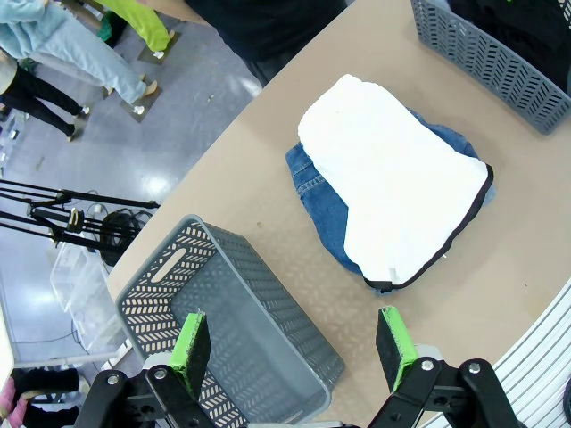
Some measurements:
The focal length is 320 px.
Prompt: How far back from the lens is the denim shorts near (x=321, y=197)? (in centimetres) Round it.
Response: roughly 46 centimetres

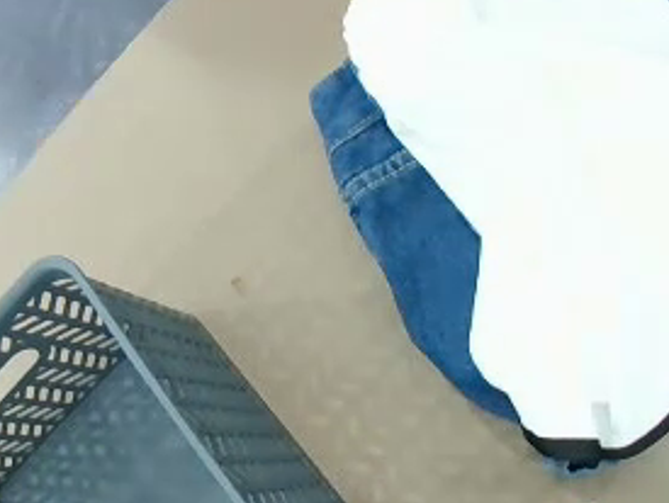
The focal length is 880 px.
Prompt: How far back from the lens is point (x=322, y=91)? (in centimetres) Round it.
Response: roughly 50 centimetres

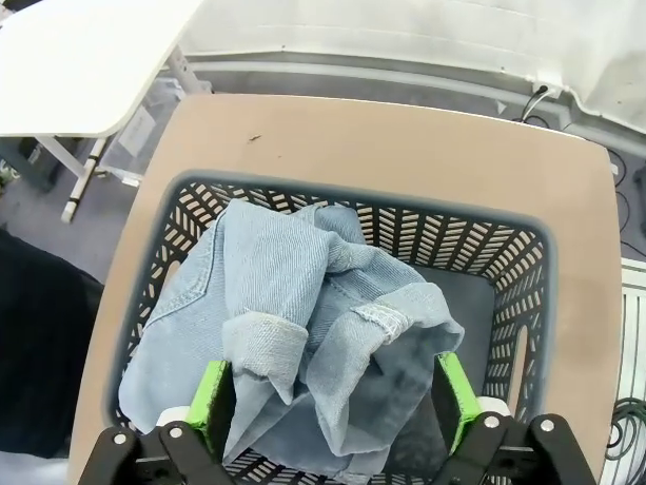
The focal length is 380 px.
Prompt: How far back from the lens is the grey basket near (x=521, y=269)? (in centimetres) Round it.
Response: roughly 28 centimetres

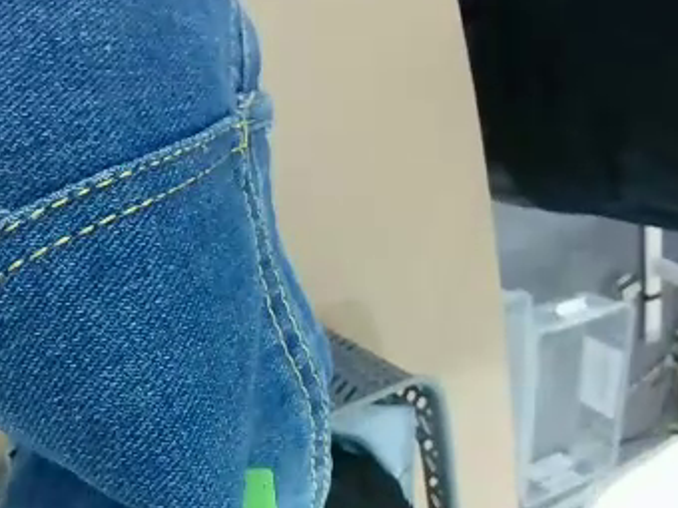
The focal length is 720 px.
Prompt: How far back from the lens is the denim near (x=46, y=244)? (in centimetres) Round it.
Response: roughly 10 centimetres

